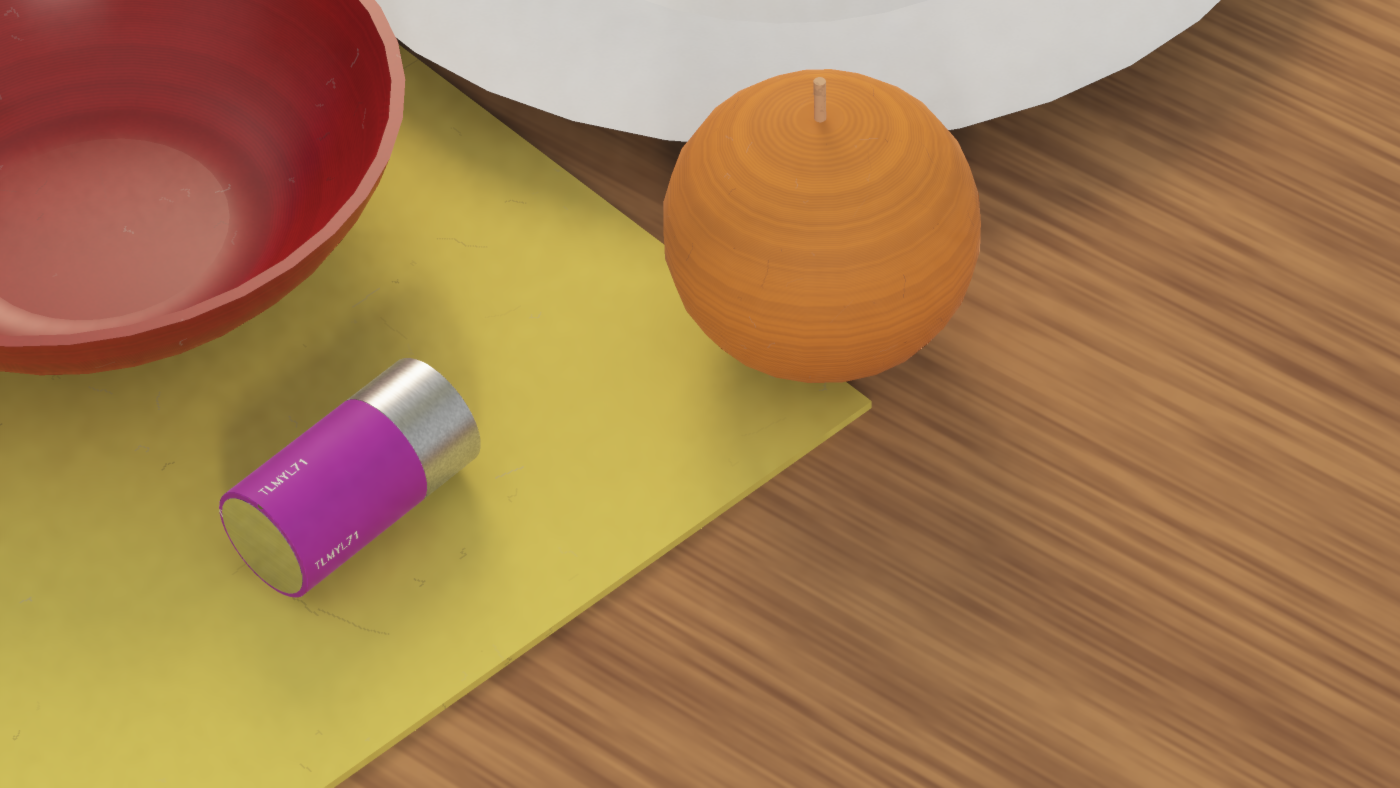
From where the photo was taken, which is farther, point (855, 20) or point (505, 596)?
point (855, 20)

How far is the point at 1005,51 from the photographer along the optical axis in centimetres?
86.9

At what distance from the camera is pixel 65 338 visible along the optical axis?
2.551ft

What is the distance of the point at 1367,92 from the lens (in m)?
0.88

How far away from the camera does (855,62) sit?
87.1 cm

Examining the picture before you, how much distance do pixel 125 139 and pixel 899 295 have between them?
0.647ft

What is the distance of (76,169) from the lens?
34.02 inches

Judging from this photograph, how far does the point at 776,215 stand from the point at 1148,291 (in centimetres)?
10.3

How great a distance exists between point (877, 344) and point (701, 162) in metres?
0.05

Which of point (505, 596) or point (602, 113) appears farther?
point (602, 113)

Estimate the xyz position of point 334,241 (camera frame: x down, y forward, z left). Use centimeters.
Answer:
(-3.2, 80.1, 7.6)

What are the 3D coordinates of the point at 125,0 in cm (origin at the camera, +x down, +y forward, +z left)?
(-9.0, 87.8, 13.2)

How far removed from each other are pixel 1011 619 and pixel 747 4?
0.625 feet

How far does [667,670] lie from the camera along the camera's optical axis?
767mm

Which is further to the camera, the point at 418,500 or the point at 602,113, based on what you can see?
the point at 602,113

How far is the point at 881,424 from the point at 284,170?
150 millimetres

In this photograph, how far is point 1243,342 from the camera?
2.703 feet

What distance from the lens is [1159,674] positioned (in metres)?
0.76

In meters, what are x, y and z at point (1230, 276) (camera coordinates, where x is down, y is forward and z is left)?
(-0.026, 0.838, -0.116)

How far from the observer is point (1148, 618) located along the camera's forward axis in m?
0.77
